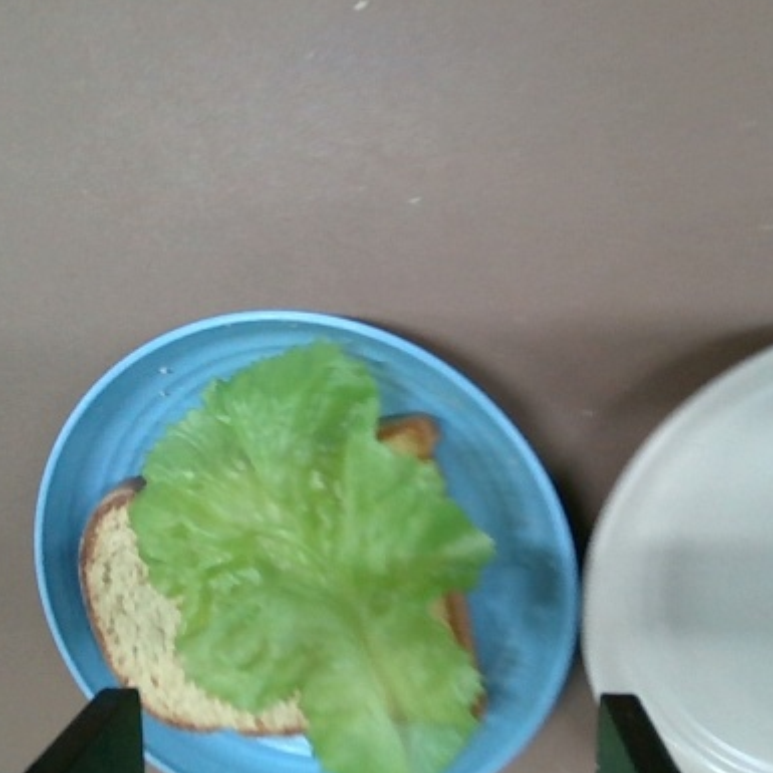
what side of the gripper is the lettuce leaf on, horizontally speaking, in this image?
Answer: left
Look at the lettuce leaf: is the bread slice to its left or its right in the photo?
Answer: left
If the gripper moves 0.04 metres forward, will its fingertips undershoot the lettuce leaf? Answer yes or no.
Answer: yes
